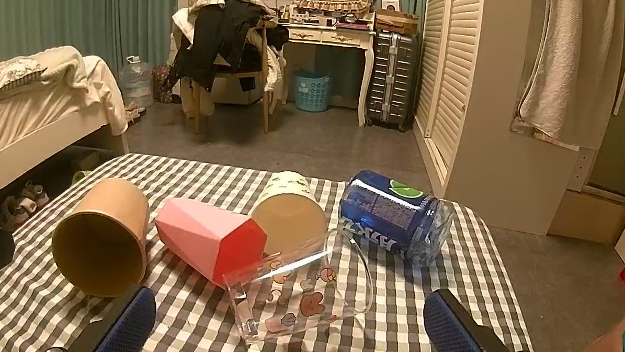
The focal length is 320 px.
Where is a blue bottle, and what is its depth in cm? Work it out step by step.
Pixel: (383, 210)
Opposite edges: (383, 246), (407, 186)
Apparent size = sqrt((407 - 383)^2 + (246 - 186)^2) = 65 px
Physical size: about 6.5 cm
Distance = focal length * physical size / apparent size = 320 * 6.5 / 65 = 32.0 cm
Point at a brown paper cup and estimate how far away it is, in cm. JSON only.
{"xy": [98, 244], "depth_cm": 27.8}
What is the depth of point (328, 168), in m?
1.697
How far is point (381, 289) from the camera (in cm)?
28.2
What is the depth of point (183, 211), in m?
0.277
